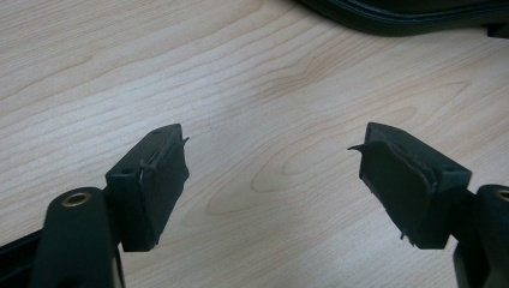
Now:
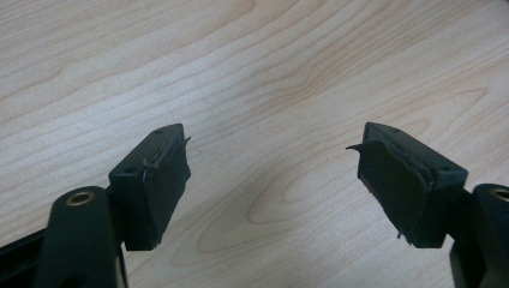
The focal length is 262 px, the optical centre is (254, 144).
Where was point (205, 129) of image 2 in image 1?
[216, 109]
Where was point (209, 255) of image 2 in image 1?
[217, 217]
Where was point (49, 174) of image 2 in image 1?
[79, 143]
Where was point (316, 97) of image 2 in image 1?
[315, 85]
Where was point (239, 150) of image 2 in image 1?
[245, 128]
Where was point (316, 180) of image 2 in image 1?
[313, 156]
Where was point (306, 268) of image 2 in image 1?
[303, 232]
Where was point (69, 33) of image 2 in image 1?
[99, 24]
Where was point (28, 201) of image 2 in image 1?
[60, 165]
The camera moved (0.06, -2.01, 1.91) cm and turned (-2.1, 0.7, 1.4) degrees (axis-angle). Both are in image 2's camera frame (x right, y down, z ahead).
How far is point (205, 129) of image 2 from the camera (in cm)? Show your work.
Match in image 1: (216, 109)
Lens distortion: small
Without the rotation = (216, 109) rotated by (2.1, -0.7, -1.4) degrees = (212, 100)
Parallax in y = 100 - 129 = -29 px
Pixels from centre = 100 - 144 = -44 px
Depth = (focal length · move down - pixels from centre · move ahead) / parallax = (262 · (-2.01) - (-44) · 1.91) / (-29) = (-526.62 - (-84.04)) / (-29) = -442.58 / (-29) = 15.3 cm
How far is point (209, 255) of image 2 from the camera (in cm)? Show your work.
Match in image 1: (217, 217)
Lens distortion: small
Without the rotation = (217, 217) rotated by (2.1, -0.7, -1.4) degrees = (216, 208)
Parallax in y = 208 - 255 = -47 px
Pixels from centre = 208 - 144 = 64 px
Depth = (focal length · move down - pixels from centre · move ahead) / parallax = (262 · (-2.01) - 64 · 1.91) / (-47) = (-526.62 - 122.24) / (-47) = -648.86 / (-47) = 13.8 cm
